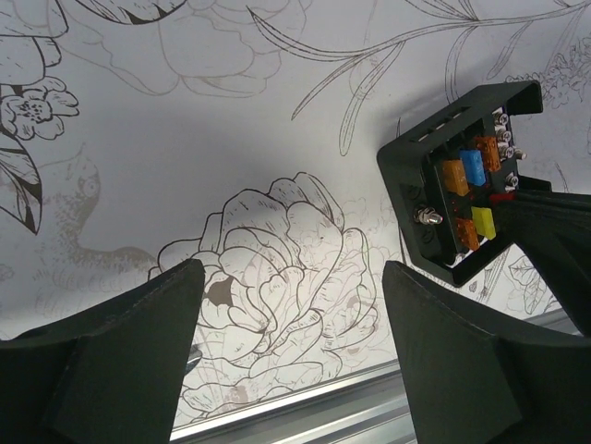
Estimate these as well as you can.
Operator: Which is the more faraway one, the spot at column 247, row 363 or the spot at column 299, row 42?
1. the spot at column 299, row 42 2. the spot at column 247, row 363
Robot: 2.
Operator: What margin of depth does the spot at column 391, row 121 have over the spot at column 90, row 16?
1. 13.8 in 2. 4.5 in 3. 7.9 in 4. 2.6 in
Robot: 4.
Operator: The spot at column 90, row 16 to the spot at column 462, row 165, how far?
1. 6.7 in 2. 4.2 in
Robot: 1.
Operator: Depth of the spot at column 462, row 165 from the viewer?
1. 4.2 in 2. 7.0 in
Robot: 2.
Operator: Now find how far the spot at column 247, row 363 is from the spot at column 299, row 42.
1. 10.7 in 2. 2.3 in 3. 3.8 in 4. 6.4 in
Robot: 4.
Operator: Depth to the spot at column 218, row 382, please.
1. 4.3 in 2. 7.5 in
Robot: 2.
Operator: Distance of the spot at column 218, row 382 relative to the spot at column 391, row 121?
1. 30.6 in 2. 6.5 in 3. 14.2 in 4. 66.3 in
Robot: 2.
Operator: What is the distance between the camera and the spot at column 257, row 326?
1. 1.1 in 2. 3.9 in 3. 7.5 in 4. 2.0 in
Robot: 3.
